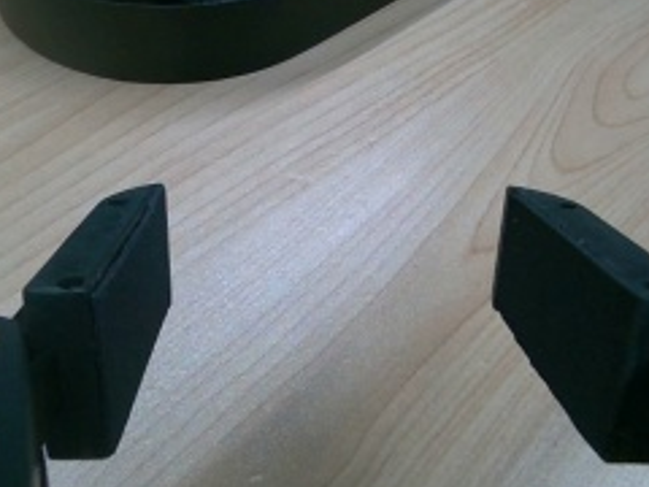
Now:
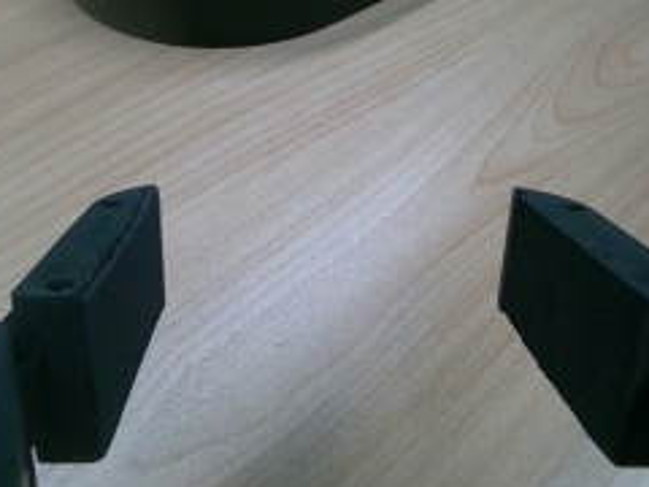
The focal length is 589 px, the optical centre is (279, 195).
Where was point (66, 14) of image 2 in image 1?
out of view
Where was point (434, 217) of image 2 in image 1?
[425, 297]
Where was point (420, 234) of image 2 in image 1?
[410, 319]
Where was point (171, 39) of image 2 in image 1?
[120, 74]
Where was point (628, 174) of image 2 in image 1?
[636, 235]
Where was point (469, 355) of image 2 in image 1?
[471, 481]
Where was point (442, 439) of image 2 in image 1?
out of view
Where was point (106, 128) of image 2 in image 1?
[44, 190]
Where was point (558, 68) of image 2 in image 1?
[554, 104]
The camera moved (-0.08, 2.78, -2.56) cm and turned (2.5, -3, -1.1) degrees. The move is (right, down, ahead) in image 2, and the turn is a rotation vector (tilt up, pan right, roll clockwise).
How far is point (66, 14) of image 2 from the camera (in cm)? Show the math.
In image 1: out of view, so can't triangulate
Estimated depth ≈ 24.5 cm
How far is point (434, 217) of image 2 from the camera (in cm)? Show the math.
In image 1: (425, 297)
Lens distortion: small
Without the rotation = (425, 297) rotated by (-2.5, 3, 1.1) degrees = (457, 329)
Parallax in y = 329 − 217 = 112 px
Pixels from centre = 329 − 195 = 134 px
Depth = (focal length × move down − pixels from centre × move ahead) ÷ parallax = (589 × 2.78 − 134 × (-2.56)) ÷ 112 = (1637.42 − (-343.04)) ÷ 112 = 1980.46 ÷ 112 = 17.7 cm
